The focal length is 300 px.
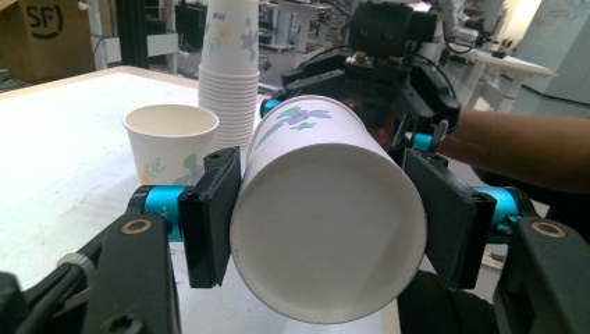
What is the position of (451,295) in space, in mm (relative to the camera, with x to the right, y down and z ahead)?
(185, 153, 355)

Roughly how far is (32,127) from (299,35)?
251.3 centimetres

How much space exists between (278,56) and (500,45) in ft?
7.892

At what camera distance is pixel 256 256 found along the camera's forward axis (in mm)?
84

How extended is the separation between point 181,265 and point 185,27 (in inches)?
147.29

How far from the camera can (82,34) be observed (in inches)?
84.24

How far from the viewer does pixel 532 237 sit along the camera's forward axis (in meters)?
0.063

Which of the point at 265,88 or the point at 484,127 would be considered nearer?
the point at 484,127

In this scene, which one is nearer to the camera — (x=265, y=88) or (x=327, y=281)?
(x=327, y=281)

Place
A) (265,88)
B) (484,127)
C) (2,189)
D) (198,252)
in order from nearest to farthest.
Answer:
(198,252)
(2,189)
(484,127)
(265,88)

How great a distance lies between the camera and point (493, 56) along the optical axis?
2400 mm

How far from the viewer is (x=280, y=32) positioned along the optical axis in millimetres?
4036

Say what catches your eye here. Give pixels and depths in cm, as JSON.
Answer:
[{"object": "upright single cup", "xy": [170, 142], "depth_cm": 21.9}]

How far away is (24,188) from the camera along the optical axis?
26.4 cm

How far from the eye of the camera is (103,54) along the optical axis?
1.923 metres

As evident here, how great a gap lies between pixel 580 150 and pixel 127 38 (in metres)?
1.457

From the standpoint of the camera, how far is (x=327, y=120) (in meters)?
0.098

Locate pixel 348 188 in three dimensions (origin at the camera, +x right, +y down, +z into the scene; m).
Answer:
(0.014, 0.006, 0.080)
